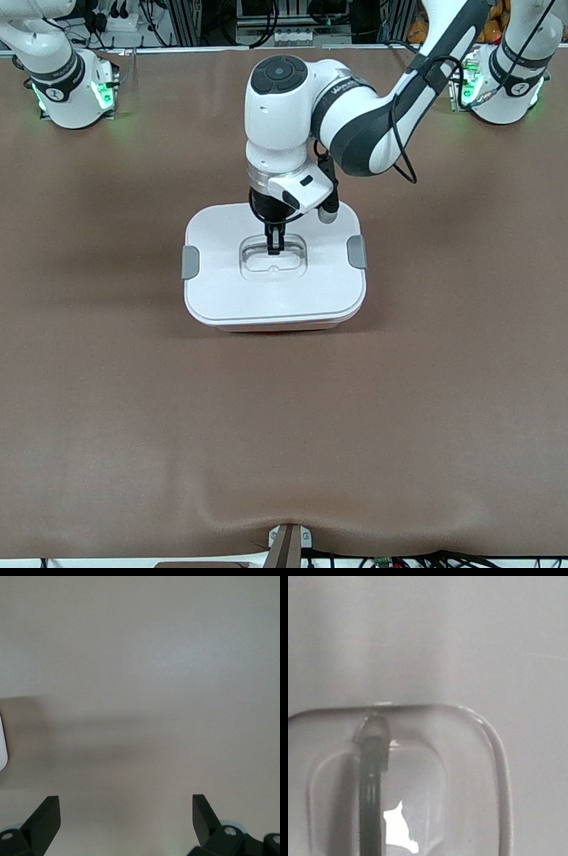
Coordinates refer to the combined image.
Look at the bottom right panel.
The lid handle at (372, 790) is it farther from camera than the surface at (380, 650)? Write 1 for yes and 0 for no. 0
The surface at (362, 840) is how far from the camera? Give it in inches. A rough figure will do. About 5in
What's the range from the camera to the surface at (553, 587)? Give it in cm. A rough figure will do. About 19cm
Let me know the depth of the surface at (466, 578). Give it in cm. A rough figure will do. About 18cm
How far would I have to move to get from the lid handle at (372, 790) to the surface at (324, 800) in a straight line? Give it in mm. About 43mm
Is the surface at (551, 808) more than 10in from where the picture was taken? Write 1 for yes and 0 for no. 0
